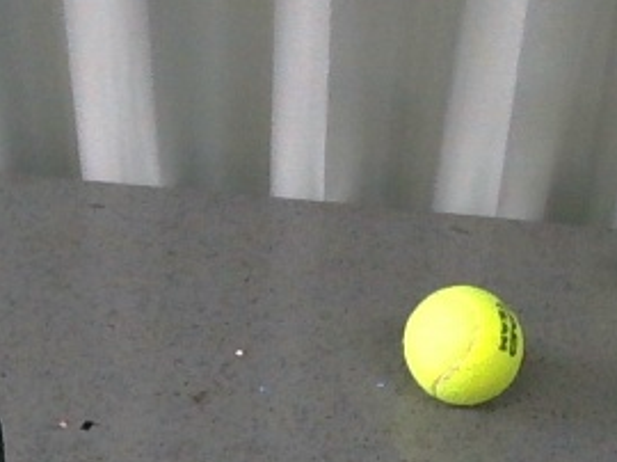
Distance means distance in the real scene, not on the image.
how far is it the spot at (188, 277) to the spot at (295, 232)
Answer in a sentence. I'd say 10.3 cm.
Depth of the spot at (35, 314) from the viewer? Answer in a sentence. It's roughly 57.0 cm from the lens.
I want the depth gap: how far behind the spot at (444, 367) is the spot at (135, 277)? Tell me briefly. Estimated 12.4 cm.
